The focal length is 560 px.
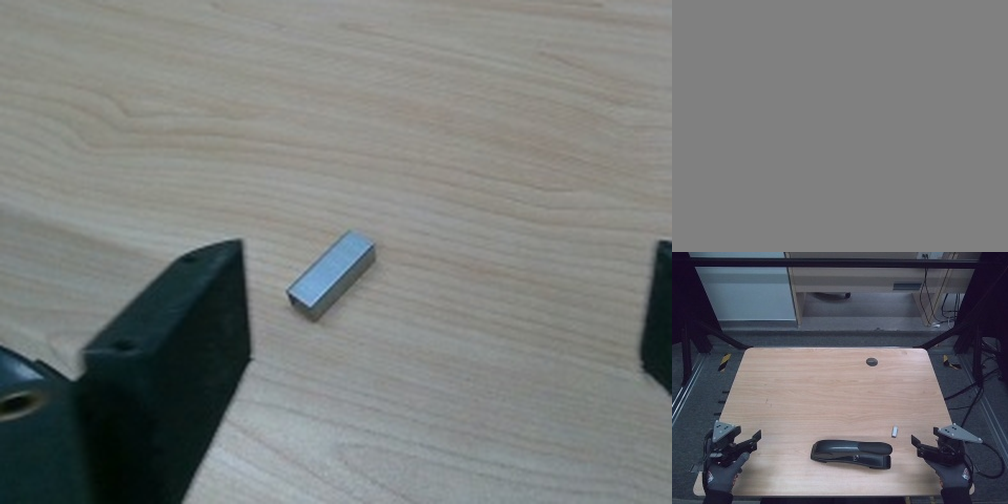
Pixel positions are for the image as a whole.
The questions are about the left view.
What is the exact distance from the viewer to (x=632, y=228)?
205 millimetres

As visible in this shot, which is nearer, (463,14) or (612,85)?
(612,85)

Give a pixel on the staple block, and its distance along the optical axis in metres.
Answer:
[330, 275], 0.202 metres

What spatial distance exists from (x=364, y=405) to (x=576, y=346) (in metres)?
0.073

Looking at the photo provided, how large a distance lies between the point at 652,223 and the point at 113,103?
26.8 centimetres

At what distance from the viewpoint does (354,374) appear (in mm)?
187

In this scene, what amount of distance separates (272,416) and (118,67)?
0.234 meters

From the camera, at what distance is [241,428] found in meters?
0.183

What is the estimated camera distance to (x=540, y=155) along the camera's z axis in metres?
0.236

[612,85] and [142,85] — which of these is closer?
[612,85]

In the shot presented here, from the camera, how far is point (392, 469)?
0.546 feet

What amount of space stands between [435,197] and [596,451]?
0.373 feet

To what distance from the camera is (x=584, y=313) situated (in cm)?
18.6

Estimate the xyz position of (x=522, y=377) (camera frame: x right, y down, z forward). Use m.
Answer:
(0.061, 0.041, 0.176)

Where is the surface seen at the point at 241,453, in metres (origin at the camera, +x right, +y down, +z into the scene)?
(-0.029, 0.062, 0.178)

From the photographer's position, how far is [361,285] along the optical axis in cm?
20.9

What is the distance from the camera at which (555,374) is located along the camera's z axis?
175 millimetres

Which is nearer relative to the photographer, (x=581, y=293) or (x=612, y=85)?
(x=581, y=293)
